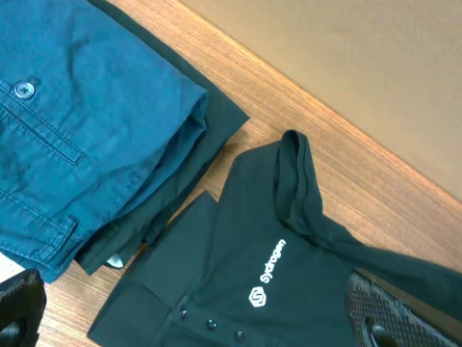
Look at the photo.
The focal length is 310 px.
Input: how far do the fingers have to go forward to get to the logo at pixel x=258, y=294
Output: Still 8.4 inches.
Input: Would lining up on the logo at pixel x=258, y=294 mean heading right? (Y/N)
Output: Y
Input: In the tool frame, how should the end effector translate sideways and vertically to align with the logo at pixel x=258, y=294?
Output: Shift 3.0 inches to the right and 9.2 inches down.
